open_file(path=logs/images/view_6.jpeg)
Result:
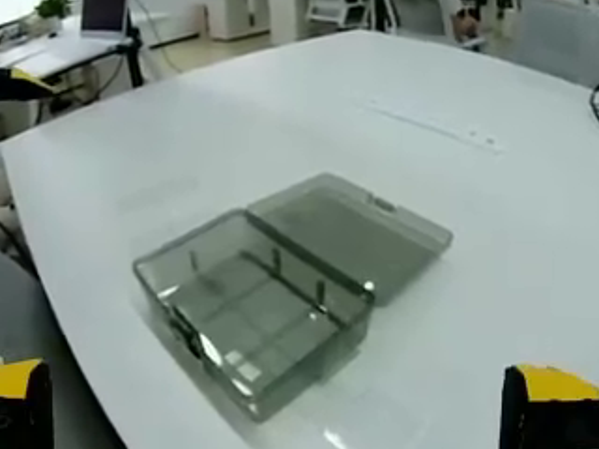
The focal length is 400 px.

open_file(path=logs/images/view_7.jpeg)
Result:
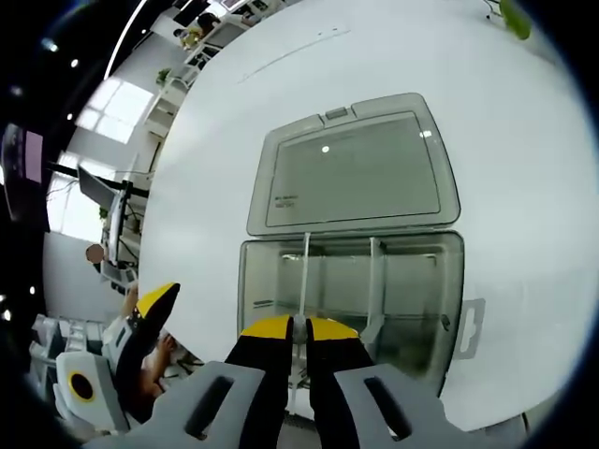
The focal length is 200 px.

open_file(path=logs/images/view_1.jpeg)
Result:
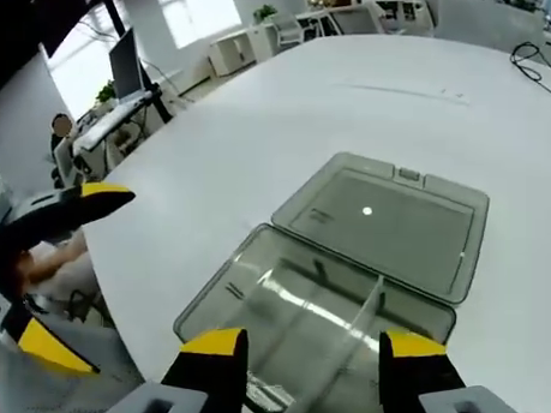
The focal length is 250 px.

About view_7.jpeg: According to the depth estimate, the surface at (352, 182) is 14.2 cm from the camera.
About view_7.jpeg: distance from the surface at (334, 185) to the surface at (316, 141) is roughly 5.2 cm
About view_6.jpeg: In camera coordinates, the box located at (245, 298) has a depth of 33.6 cm.
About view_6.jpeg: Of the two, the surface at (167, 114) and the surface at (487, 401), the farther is the surface at (167, 114).
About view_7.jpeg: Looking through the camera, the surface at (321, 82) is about 21.6 cm away.
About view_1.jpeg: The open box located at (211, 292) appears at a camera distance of 18.4 cm.
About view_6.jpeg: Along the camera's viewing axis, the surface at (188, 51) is 420.6 cm out.
